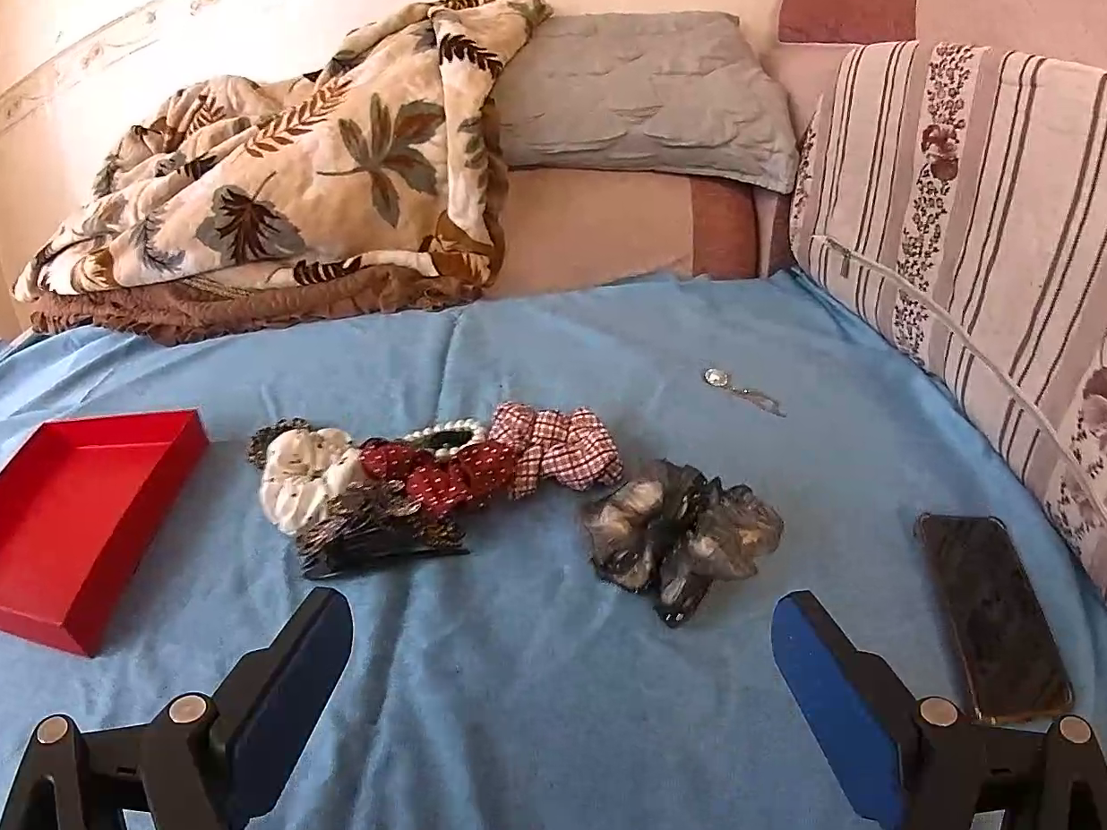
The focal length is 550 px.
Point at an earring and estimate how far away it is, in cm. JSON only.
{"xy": [738, 389], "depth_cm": 44.9}
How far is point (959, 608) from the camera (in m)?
0.246
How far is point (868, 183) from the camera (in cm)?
45.9
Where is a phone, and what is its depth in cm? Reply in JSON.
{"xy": [994, 617], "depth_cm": 23.3}
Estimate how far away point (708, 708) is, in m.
0.228
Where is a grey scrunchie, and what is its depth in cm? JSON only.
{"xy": [683, 537], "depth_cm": 25.8}
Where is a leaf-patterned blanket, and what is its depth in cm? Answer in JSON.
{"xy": [304, 178], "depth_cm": 51.6}
